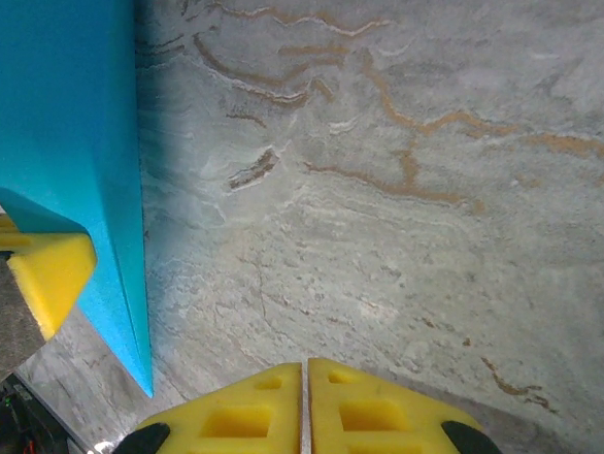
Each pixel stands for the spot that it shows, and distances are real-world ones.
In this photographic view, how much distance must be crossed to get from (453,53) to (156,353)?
18.2 cm

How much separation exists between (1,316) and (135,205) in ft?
0.199

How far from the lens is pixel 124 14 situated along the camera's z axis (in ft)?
0.471

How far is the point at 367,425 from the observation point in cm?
7.3

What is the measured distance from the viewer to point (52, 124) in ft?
0.464

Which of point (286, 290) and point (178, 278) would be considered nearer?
point (286, 290)

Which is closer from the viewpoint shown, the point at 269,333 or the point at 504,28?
the point at 504,28

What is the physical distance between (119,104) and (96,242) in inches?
2.15

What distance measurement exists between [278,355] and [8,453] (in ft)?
1.309

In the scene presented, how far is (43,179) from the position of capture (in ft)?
0.478

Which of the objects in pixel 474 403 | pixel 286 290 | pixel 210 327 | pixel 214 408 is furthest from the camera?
pixel 210 327

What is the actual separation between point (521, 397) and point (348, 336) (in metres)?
0.044

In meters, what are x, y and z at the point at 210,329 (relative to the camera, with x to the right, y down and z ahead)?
(-0.036, 0.041, 0.159)

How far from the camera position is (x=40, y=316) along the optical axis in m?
0.137

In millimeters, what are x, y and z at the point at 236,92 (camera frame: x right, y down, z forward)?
(-20, -42, 124)

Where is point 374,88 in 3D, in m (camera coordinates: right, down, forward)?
(0.017, -0.032, 0.094)

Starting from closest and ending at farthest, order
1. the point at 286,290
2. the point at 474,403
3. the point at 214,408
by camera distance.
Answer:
the point at 214,408
the point at 474,403
the point at 286,290

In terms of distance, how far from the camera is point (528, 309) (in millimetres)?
81

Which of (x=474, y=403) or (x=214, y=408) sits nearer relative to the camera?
(x=214, y=408)

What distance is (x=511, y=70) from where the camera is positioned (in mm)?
75

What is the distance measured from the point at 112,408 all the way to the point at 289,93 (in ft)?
0.779

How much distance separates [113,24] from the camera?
140 mm

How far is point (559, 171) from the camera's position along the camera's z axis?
7.3cm
